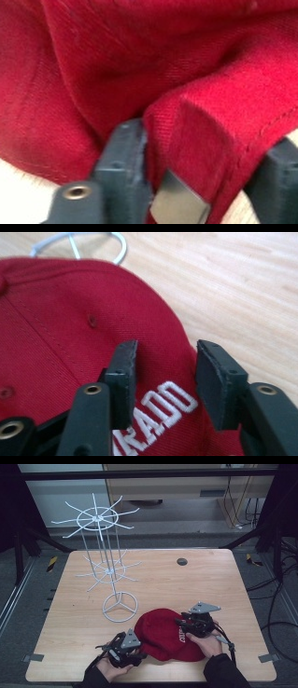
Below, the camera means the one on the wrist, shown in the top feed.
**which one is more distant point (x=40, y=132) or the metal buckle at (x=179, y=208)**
point (x=40, y=132)

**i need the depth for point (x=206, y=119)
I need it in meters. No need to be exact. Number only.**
0.08

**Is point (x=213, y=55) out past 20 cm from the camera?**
No

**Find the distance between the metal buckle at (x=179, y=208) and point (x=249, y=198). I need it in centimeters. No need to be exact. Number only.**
2

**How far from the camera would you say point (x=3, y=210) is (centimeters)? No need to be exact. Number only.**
12

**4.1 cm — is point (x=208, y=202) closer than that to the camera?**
No

